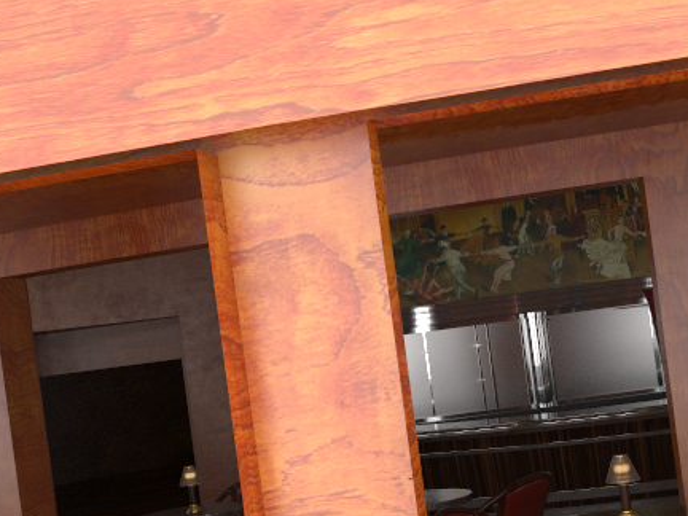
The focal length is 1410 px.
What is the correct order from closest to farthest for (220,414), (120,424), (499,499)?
(499,499) < (220,414) < (120,424)

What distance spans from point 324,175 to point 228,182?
0.25 m

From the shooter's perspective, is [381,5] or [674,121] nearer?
[381,5]

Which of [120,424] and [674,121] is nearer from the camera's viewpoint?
[674,121]

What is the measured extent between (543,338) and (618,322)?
0.89 metres

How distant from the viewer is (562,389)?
15452mm

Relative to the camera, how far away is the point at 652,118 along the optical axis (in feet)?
18.4

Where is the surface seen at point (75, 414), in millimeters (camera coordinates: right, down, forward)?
(-5206, 3040, 27167)

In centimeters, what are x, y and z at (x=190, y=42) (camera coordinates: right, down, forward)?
(-37, -52, 343)

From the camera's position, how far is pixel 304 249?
141 inches

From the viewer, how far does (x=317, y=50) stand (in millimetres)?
3360

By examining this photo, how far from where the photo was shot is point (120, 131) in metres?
3.47

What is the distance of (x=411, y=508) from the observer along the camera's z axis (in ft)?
11.5

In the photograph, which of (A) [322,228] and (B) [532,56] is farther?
(A) [322,228]

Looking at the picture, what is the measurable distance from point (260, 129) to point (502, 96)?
2.01ft

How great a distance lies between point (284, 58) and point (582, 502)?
9688 millimetres

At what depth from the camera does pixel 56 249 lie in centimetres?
652

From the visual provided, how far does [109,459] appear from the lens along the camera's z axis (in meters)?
27.4

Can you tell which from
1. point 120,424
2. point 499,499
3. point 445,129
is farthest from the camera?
point 120,424

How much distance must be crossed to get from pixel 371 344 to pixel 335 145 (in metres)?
0.51

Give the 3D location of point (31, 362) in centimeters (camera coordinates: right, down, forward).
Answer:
(-153, 51, 685)

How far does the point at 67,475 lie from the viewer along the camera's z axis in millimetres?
26895

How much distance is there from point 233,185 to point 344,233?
316 mm
